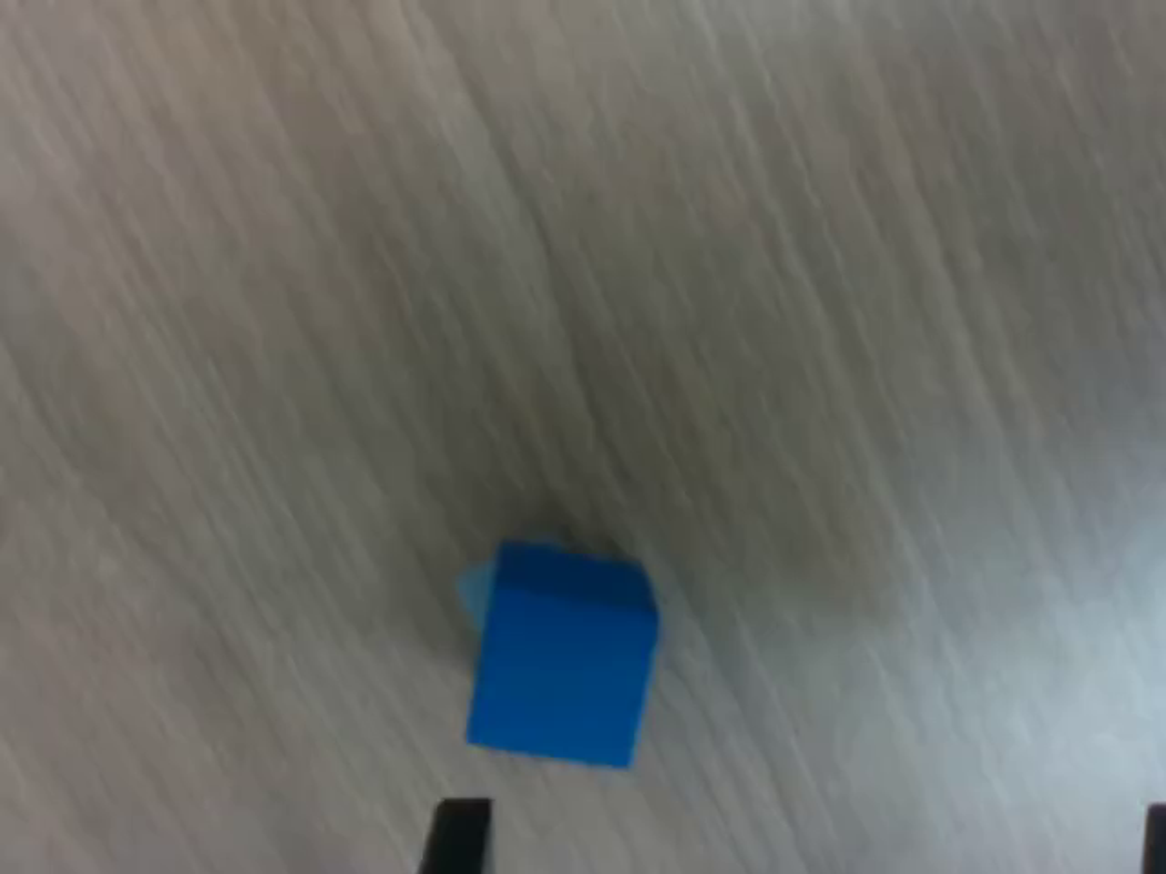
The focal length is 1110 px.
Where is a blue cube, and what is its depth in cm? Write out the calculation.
Location: (572, 619)
Endpoints: (548, 754), (585, 555)
Apparent size = sqrt((585 - 548)^2 + (754 - 555)^2) = 202 px
Actual size: about 3.3 cm
Depth = focal length * actual size / apparent size = 1110 * 3.3 / 202 = 18.1 cm
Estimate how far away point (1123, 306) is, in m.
0.185
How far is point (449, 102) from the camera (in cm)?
17.6
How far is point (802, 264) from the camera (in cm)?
18.2
